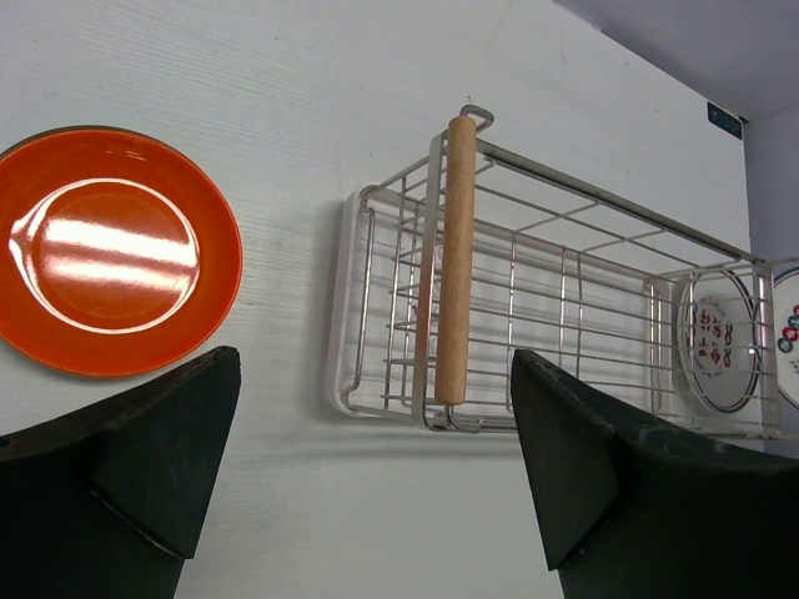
Does the end effector have to travel left to line up with the red-orange plate @ (106, 250)? True or false?
true
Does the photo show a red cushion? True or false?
false
